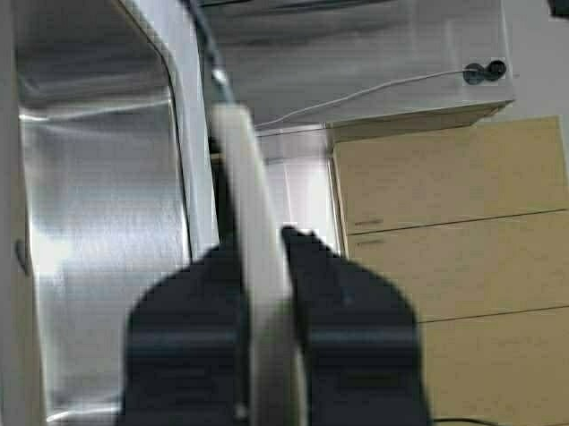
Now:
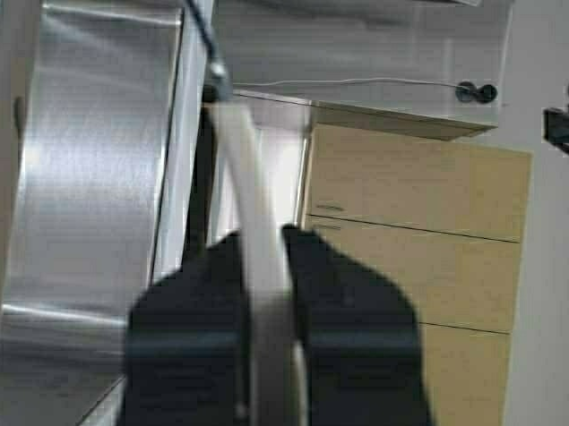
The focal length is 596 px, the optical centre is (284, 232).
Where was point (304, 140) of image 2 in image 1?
[327, 161]
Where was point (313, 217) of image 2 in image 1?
[354, 236]
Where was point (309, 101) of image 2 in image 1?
[323, 124]
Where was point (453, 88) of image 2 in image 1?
[460, 73]
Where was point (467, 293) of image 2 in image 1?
[528, 273]
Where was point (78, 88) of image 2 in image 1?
[91, 181]
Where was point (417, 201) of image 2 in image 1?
[453, 194]
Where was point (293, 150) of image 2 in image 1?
[319, 174]
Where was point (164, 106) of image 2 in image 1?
[174, 178]
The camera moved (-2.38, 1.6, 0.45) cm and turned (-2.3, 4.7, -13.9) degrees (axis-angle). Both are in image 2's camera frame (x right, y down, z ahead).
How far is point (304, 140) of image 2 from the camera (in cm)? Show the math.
Match in image 1: (327, 161)
Lens distortion: small
Without the rotation = (327, 161) rotated by (2.3, -4.7, 13.9) degrees = (297, 144)
Shift in x = 297 - 304 = -7 px, too small to triangulate
Depth by eye ≈ 204.6 cm
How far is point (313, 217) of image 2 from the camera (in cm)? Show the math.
Match in image 1: (354, 236)
Lens distortion: small
Without the rotation = (354, 236) rotated by (2.3, -4.7, 13.9) degrees = (305, 223)
Shift in x = 305 - 313 = -8 px, too small to triangulate
Depth by eye ≈ 189.1 cm
